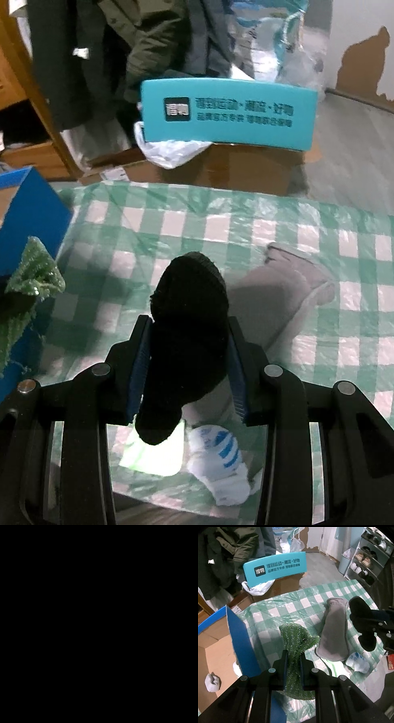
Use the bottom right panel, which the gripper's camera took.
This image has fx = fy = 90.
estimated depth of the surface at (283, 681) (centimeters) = 7
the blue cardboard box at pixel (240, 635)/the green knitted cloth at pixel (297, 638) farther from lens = blue cardboard box
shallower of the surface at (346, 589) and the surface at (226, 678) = surface at (226, 678)
